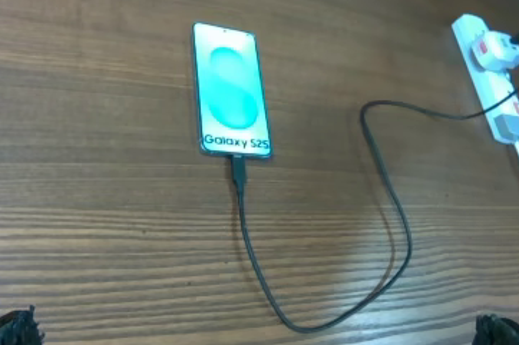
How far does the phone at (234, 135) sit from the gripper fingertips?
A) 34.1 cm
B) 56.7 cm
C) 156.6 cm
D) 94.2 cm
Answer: A)
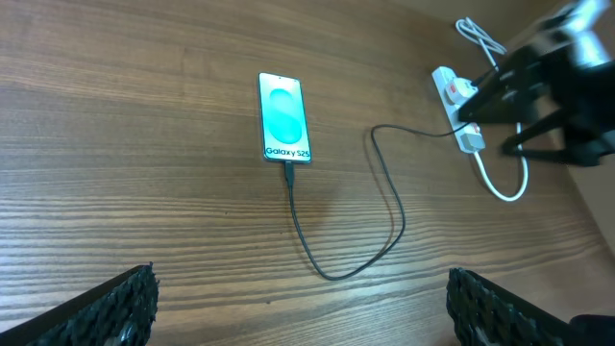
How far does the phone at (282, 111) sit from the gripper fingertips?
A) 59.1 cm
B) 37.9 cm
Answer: B)
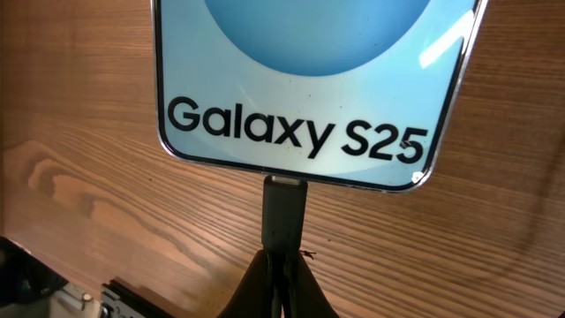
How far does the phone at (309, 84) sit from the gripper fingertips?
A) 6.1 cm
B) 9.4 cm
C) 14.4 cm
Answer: A)
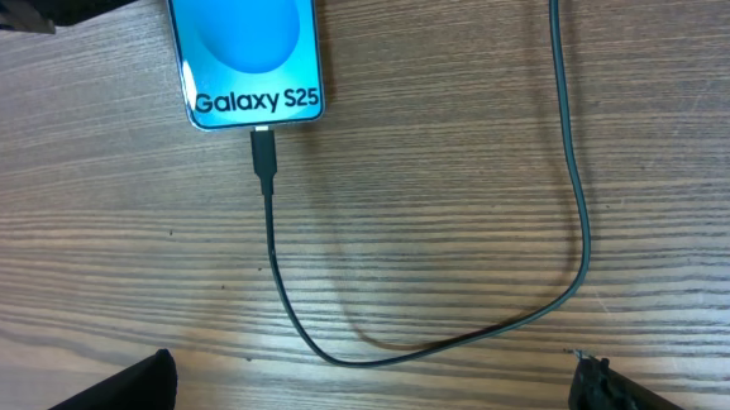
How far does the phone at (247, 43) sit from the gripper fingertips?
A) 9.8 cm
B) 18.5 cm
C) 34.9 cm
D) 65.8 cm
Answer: B)
